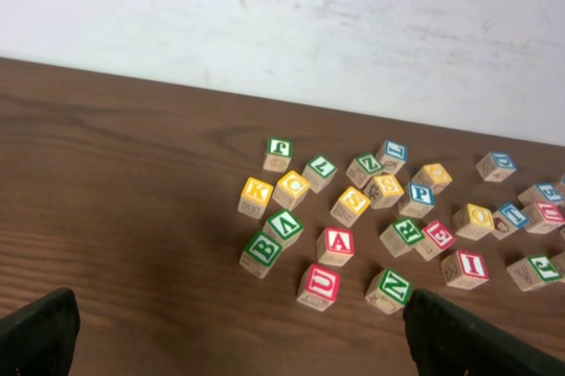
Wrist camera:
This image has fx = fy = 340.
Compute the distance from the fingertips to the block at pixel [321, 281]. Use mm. 252
